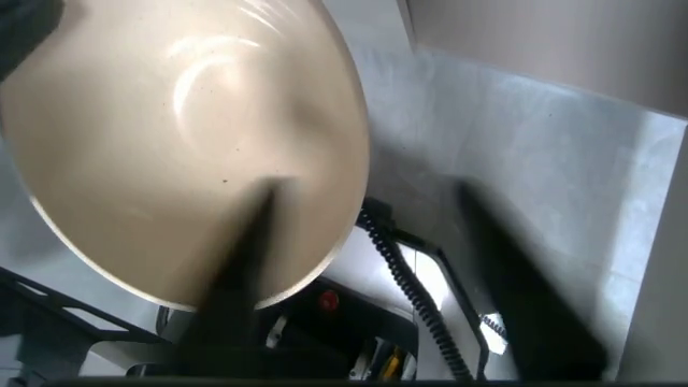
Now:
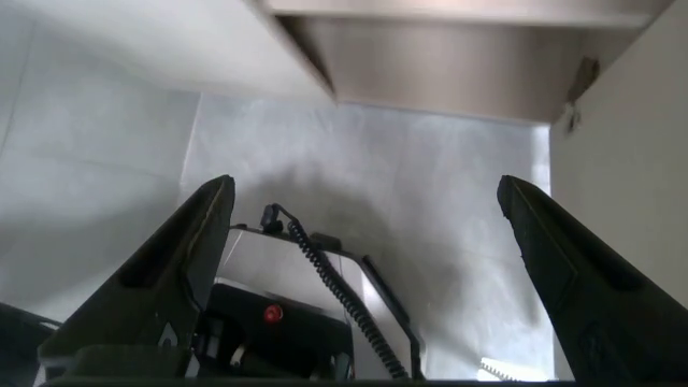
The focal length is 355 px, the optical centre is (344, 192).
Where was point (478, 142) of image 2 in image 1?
[573, 117]
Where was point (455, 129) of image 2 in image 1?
[547, 97]
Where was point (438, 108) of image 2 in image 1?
[548, 76]
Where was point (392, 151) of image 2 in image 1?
[464, 112]
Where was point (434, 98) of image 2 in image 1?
[546, 63]
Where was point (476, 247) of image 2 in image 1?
[542, 238]
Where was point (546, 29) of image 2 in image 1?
out of view
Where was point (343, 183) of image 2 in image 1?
[397, 143]
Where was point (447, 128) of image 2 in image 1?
[537, 94]
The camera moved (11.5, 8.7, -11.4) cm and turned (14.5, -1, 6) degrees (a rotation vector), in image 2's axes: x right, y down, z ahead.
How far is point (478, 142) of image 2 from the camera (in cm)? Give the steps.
Same point in image 1: (573, 117)
Lens distortion: small
Corrected for the turn = (573, 117) rotated by (-14.5, 1, -6) degrees = (571, 184)
Shift in x = 571 − 478 = 93 px
Pixels from centre = 571 − 344 = 227 px
Depth = (focal length × move right − pixels from centre × move ahead) / shift = (355 × 11.5 − 227 × (-11.4)) / 93 = (4082.5 − (-2587.8)) / 93 = 6670.3 / 93 = 71.7 cm
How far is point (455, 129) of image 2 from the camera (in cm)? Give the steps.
Same point in image 1: (547, 97)
Lens distortion: small
Corrected for the turn = (547, 97) rotated by (-14.5, 1, -6) degrees = (541, 168)
Shift in x = 541 − 455 = 86 px
Pixels from centre = 541 − 344 = 197 px
Depth = (focal length × move right − pixels from centre × move ahead) / shift = (355 × 11.5 − 197 × (-11.4)) / 86 = (4082.5 − (-2245.8)) / 86 = 6328.3 / 86 = 73.6 cm
